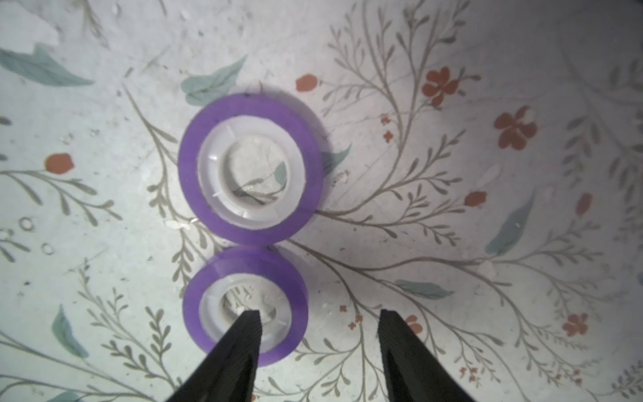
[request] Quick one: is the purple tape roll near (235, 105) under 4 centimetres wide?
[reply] Nope.
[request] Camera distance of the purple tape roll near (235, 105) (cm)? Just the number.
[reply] 7.8
